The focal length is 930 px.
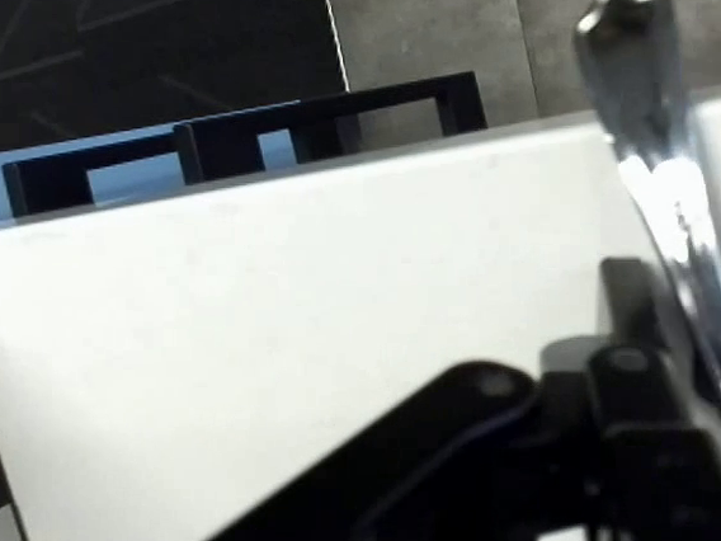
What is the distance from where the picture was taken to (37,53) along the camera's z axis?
1680mm

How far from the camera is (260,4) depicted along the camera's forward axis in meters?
1.368

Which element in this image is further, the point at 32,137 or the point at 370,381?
the point at 32,137

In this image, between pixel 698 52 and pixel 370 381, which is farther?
pixel 698 52

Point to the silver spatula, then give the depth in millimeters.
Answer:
[670, 189], 151 millimeters

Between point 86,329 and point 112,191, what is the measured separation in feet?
0.677

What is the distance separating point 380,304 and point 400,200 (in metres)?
0.024

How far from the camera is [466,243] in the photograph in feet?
0.609

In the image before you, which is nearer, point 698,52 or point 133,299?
point 133,299

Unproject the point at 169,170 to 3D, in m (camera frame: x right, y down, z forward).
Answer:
(-0.091, -0.049, 0.470)

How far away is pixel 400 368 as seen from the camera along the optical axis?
20.4cm

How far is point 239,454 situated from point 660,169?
135mm

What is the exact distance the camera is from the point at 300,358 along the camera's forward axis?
22.0 cm

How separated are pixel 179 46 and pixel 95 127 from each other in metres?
0.253

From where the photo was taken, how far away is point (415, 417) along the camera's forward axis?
0.377ft

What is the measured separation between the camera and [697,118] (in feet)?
0.498

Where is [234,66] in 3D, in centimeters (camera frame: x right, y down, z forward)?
(-18.6, -30.7, 143.0)

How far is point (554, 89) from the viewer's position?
1126 mm
